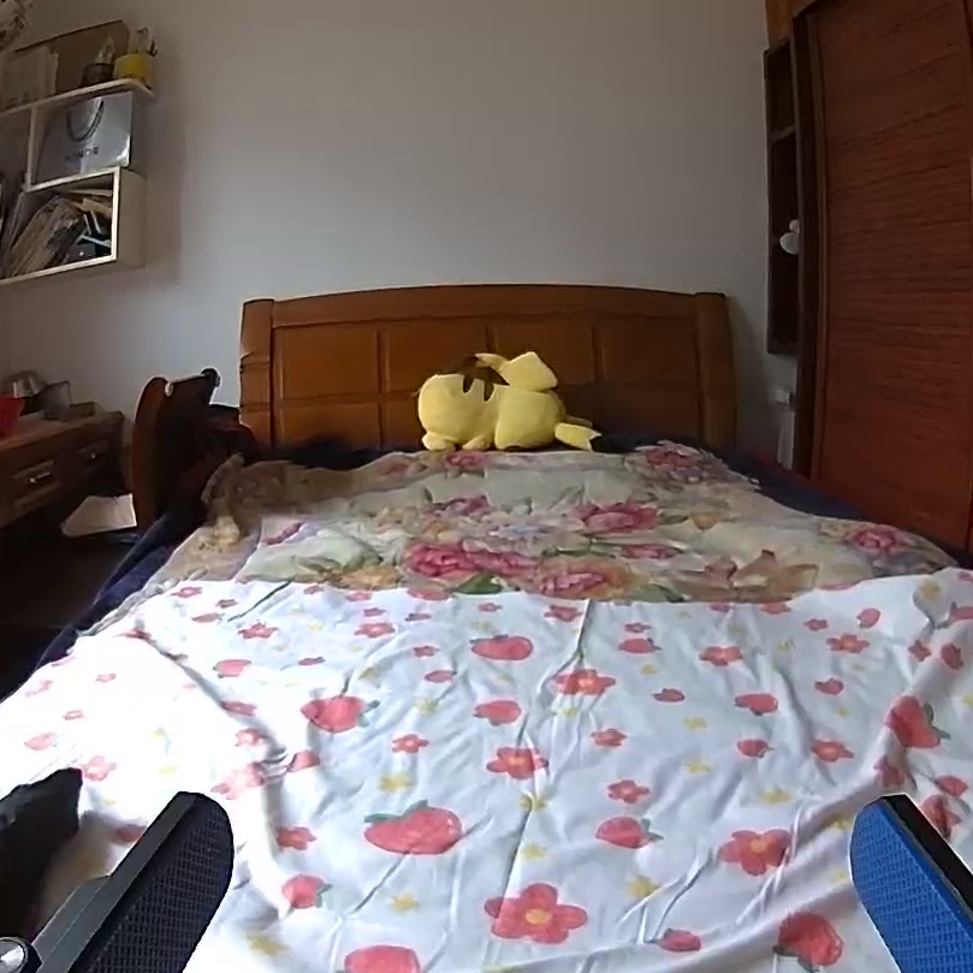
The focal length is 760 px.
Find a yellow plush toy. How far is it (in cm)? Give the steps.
Pixel: (503, 402)
Edge pixels: (417, 402), (559, 399)
Size in pixels = √((559 − 417)² + (402 − 399)²) = 142 px
Real size ≈ 39.7 cm
Distance from the camera = focal length × real size / size in pixels = 760 × 39.7 / 142 = 212.5 cm
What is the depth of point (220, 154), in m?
2.006
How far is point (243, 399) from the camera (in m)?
2.160
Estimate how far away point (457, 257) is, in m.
2.165
